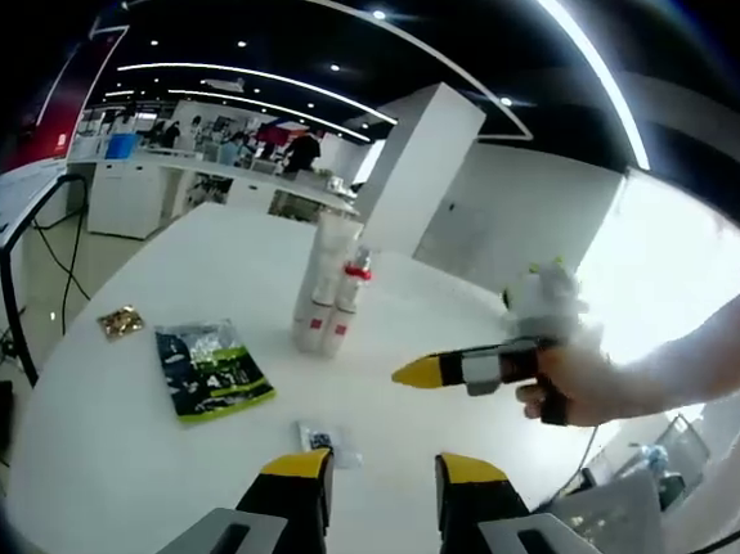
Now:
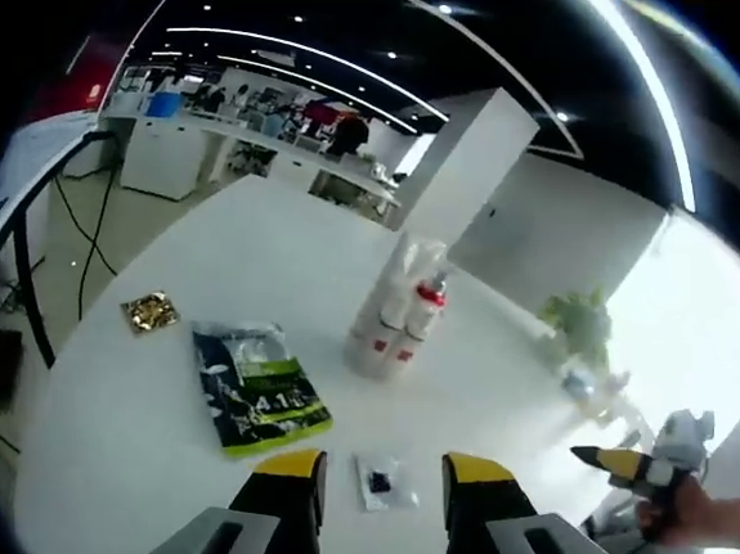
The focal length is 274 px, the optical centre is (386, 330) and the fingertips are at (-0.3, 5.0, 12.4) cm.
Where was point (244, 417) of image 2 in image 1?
[197, 394]
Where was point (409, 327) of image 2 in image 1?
[339, 302]
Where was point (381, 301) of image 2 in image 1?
[313, 284]
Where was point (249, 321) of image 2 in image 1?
[205, 321]
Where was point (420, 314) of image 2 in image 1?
[347, 288]
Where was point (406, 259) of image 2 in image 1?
[325, 240]
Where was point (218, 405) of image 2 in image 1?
[176, 385]
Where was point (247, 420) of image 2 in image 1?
[200, 396]
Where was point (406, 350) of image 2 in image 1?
[340, 324]
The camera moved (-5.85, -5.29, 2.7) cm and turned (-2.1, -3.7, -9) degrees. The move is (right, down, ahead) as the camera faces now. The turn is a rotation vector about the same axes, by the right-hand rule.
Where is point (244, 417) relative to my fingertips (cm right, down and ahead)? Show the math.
In image 1: (197, 394)
Lens distortion: too large to triangulate
Depth ≈ 21.5 cm
Right of the camera ≈ -12.9 cm
Down from the camera ≈ 7.9 cm
From the fingertips = (right, down, depth) − fingertips = (-12.9, 7.9, 21.5) − (-0.3, 5.0, 12.4) = (-12.6, 2.9, 9.1) cm
Would the fingertips close on that exact spot? no
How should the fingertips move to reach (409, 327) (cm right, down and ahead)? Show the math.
In image 1: (339, 302)
Lens distortion: small
With the camera's turn undone = (339, 302) rotated by (2.1, 3.7, 9) degrees = (362, 287)
Parallax in x = 362 − 409 = -47 px
Pixels from centre = 362 − 386 = -24 px
Depth = (focal length × move right − pixels from centre × move ahead) / parallax = (274 × (-5.85) − (-24) × 2.7) / (-47) = (-1602.9 − (-64.8)) / (-47) = -1538.1 / (-47) = 32.7 cm
Right of the camera = (x − centre x) × depth / focal length = (409 − 386) × 32.7 / 274 = 2.7 cm
Down from the camera = (y − centre y) × depth / focal length = (327 − 330) × 32.7 / 274 = -0.4 cm
From the fingertips = (right, down, depth) − fingertips = (2.7, -0.4, 32.7) − (-0.3, 5.0, 12.4) = (3.0, -5.4, 20.3) cm
Would the fingertips close on that exact spot? no
